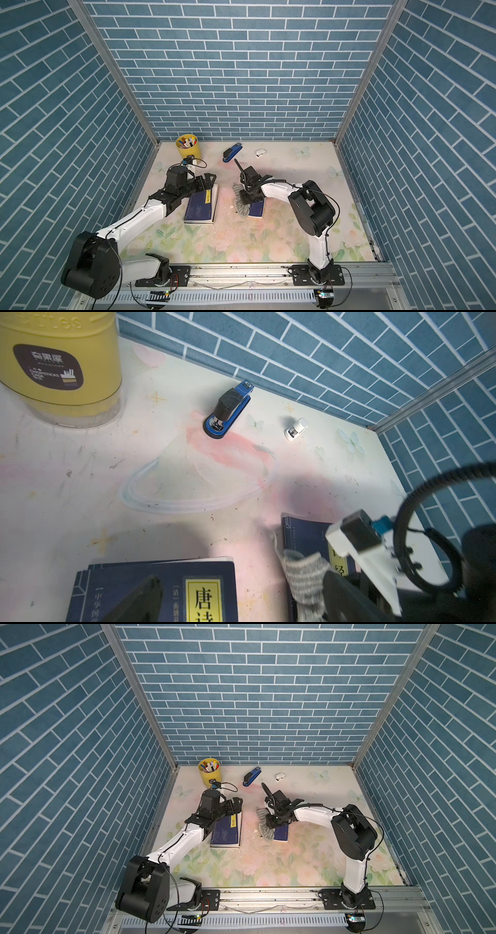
### How far is it from the fingertips to the yellow holder at (x=62, y=360) (centimeters)? A rough figure will do. Spell it out.
Twenty-two centimetres

